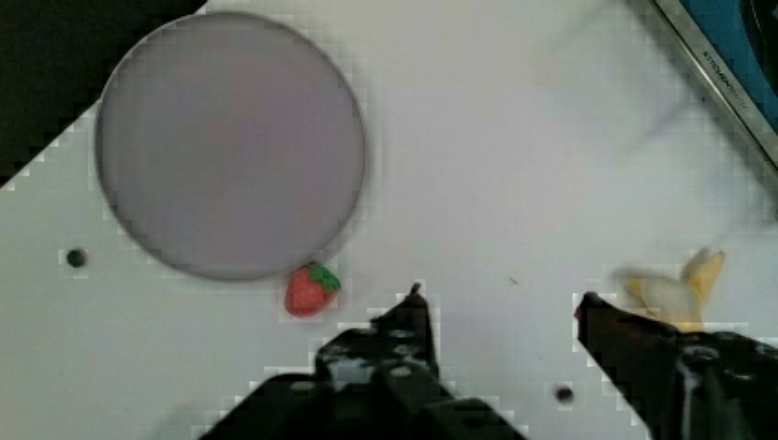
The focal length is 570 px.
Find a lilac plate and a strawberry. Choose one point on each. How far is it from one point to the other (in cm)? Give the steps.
Lilac plate: pixel (230, 142), depth ≈ 50.3 cm
Strawberry: pixel (311, 290), depth ≈ 51.7 cm
Gap across the image ≈ 15.0 cm
Depth gap = 51.7 - 50.3 = 1.4 cm
Straight-line distance = √(gap across the image² + depth gap²) = √(15.0² + 1.4²) = 15.1 cm
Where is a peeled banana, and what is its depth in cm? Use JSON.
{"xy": [679, 292], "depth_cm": 52.2}
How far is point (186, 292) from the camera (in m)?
0.531
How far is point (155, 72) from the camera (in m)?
0.491
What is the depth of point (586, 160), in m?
0.532
